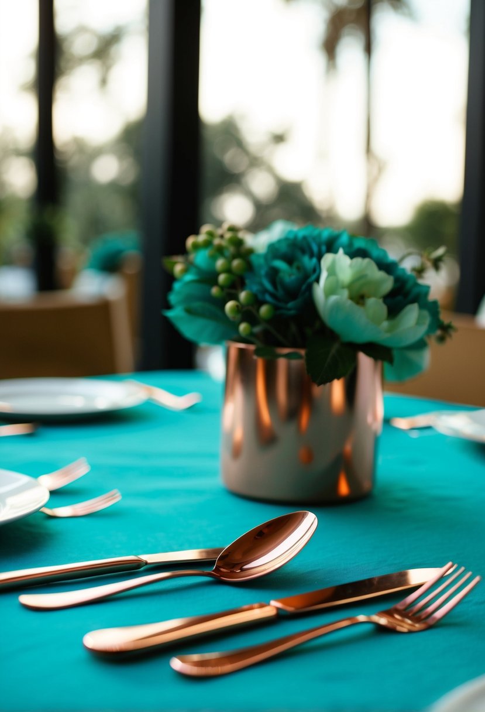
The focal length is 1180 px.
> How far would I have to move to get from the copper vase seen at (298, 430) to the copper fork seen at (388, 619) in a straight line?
roughly 27.6 cm
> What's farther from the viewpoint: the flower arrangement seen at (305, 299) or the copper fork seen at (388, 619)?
the flower arrangement
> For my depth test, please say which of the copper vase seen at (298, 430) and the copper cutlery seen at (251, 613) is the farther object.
the copper vase
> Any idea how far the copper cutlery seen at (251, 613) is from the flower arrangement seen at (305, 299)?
roughly 31.3 cm
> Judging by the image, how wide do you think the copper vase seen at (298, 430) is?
roughly 12.6 cm
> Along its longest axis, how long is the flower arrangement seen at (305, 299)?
roughly 23.4 cm
